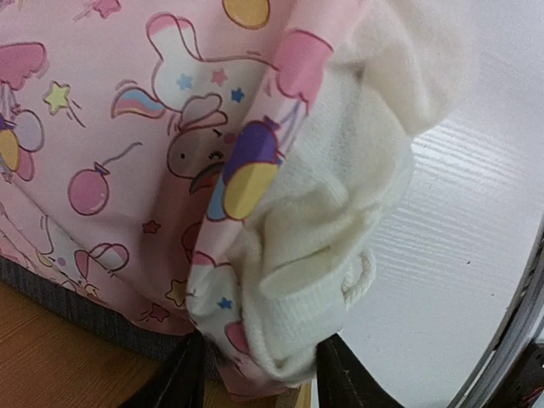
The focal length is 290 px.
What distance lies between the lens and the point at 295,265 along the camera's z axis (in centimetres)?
8.2

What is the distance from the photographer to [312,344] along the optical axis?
0.273 feet

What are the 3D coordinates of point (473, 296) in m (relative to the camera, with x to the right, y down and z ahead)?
(0.175, 0.081, 0.188)

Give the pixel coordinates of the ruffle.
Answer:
[340,212]

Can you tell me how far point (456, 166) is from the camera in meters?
0.180

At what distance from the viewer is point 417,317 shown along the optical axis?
19.8 cm

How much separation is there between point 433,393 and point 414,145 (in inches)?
9.20

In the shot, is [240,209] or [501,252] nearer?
[240,209]

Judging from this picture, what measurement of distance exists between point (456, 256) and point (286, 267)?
0.179 meters

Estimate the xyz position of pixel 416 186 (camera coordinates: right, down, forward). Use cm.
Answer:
(10.8, -0.9, 18.7)

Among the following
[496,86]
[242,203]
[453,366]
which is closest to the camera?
[242,203]

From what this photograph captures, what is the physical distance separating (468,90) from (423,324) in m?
0.188

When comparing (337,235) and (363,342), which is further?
(363,342)

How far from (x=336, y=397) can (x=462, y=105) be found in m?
0.206

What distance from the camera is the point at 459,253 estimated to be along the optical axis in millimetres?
187

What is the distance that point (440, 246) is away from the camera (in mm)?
189

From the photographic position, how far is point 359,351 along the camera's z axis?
0.210m

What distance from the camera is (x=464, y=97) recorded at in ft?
0.560
